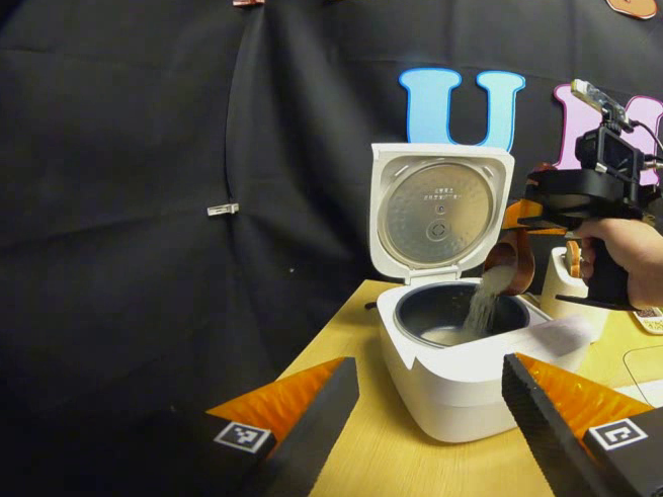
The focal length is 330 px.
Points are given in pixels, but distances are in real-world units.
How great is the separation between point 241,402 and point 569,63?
0.961 metres

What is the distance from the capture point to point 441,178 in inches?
17.82

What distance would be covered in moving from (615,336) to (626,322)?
81 millimetres

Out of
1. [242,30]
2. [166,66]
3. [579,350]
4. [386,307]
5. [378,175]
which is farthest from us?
[242,30]

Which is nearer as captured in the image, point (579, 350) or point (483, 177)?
point (579, 350)

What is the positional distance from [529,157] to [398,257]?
48.7 cm

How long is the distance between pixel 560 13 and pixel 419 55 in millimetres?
437

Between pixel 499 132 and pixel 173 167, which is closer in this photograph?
pixel 499 132

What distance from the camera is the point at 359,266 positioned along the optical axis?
960 mm

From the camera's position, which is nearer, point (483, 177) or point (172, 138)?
point (483, 177)

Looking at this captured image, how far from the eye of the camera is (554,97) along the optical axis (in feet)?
1.922

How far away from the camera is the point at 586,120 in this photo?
22.36 inches

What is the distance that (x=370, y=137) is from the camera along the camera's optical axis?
2.653ft

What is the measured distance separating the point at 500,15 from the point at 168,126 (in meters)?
0.934

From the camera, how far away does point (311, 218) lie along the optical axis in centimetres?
95.1

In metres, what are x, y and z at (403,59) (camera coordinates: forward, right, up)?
(0.701, 0.158, 0.561)

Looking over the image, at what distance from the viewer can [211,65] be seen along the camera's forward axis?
75.6 cm

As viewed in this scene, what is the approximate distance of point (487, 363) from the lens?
0.971 ft

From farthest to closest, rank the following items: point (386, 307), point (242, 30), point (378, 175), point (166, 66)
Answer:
point (242, 30)
point (166, 66)
point (386, 307)
point (378, 175)

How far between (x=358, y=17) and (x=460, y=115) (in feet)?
1.476

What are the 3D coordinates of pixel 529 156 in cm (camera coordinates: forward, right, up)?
(66.9, 48.9, 26.1)

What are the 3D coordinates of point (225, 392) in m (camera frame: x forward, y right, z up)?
(0.985, -0.400, -0.557)

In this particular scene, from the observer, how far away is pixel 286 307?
1.078m
